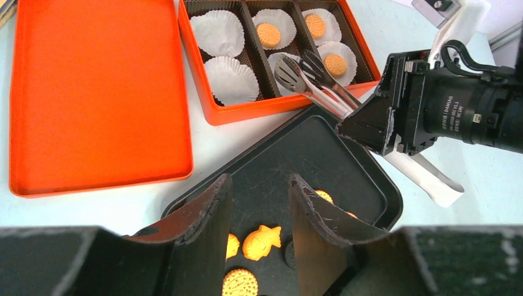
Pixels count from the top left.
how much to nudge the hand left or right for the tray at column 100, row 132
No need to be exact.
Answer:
For the tray at column 100, row 132: 8 inches left.
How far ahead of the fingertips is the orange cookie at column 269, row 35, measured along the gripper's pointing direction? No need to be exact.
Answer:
Close to 15 inches.
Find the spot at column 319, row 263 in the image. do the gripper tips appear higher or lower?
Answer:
In the image, the gripper tips appear higher than the spot at column 319, row 263.
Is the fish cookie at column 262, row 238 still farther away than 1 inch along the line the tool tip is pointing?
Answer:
Yes.
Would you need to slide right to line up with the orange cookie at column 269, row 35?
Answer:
Yes.
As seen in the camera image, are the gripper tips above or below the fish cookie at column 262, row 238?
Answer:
The gripper tips appear above the fish cookie at column 262, row 238 in the camera image.
